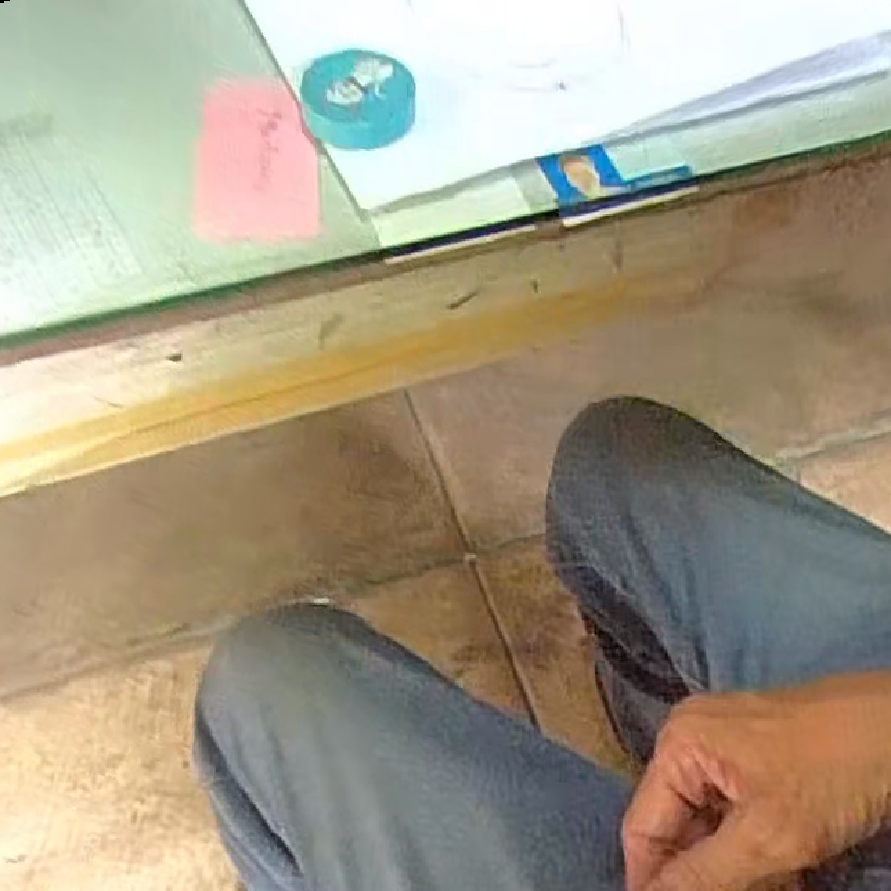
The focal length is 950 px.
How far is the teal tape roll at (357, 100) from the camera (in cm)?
32.0
